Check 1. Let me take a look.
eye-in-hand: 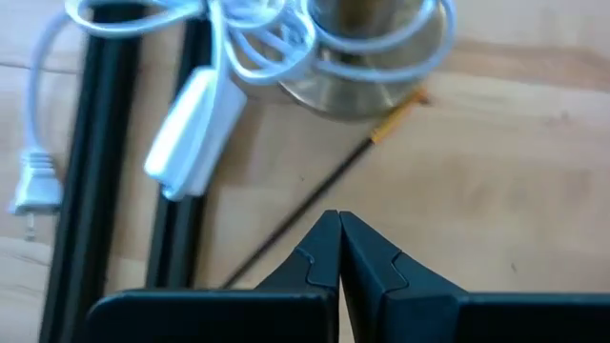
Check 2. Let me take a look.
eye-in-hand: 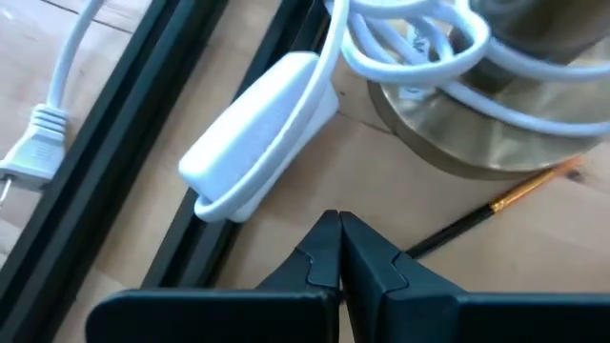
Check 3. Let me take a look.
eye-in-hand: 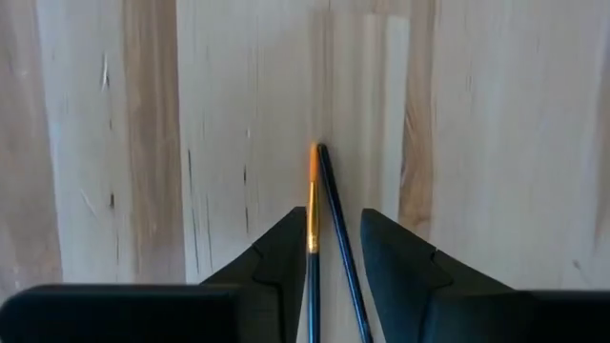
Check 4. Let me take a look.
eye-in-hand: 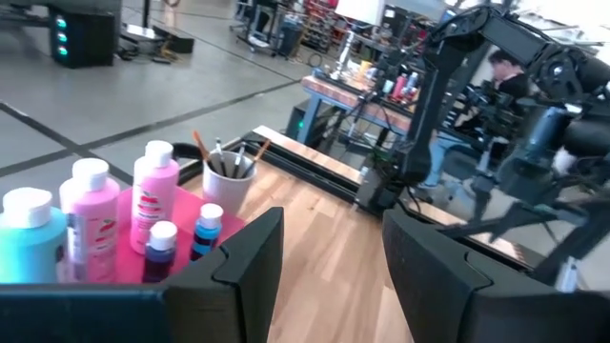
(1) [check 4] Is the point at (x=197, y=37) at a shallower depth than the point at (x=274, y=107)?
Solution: no
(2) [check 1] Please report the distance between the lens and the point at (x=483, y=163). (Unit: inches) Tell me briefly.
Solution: 6.9 in from the camera.
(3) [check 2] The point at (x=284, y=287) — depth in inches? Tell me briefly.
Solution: Roughly 2.3 in.
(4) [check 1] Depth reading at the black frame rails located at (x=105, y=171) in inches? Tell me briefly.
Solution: 6.3 in, roughly.
